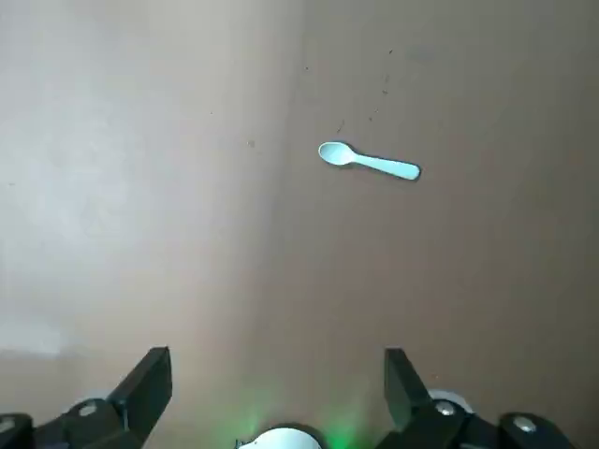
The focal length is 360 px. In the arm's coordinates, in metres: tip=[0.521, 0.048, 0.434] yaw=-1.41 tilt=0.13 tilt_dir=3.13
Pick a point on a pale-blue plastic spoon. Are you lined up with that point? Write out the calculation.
Pale-blue plastic spoon: pixel (368, 163)
Going straight down, the gripper lands at: (301, 196)
Gap right in the picture ≈ 0.102 m
Gap up in the picture ≈ 0.050 m
Picture right, in the arm's axes = (cos(yaw), sin(yaw)) = (cos(-1.41), sin(-1.41)) = (0.160, -0.987)
Picture up, in the arm's axes = (-sin(yaw), cos(yaw)) = (0.987, 0.160)
Move = gap right * picture right + gap up * picture up = 0.102 * (0.160, -0.987) + 0.050 * (0.987, 0.160) = (0.066, -0.093) m
New position = tip + move = (0.521, 0.048) + (0.066, -0.093) = (0.587, -0.045) m
Distance to move = sqrt(0.066^2 + (-0.093)^2) = 0.114 m
Lined up (within 0.02 m)? 0.114 >= 0.02, so no
